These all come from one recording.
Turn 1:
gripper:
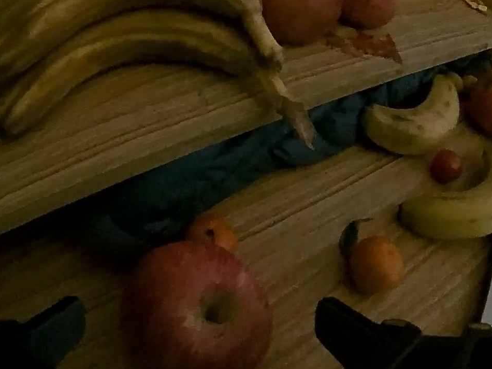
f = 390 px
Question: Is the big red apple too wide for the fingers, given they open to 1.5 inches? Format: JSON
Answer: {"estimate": true}

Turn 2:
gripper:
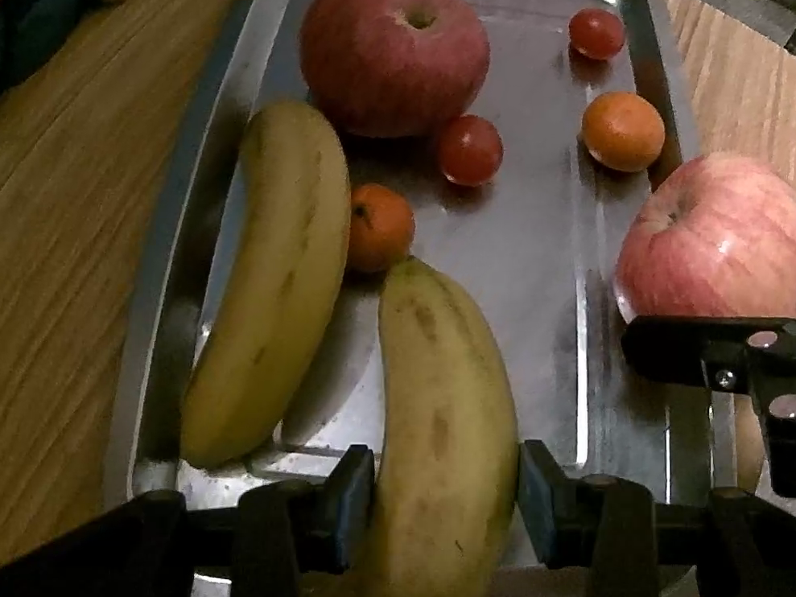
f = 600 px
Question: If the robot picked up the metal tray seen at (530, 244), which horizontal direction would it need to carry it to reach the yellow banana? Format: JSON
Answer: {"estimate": "left"}

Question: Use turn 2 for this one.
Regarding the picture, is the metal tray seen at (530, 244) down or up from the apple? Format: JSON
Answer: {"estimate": "down"}

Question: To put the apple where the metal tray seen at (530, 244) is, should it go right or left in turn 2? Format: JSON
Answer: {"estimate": "right"}

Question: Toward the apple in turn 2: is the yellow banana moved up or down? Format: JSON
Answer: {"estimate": "up"}

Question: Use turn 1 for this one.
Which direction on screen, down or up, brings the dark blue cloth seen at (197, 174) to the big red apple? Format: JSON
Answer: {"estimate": "down"}

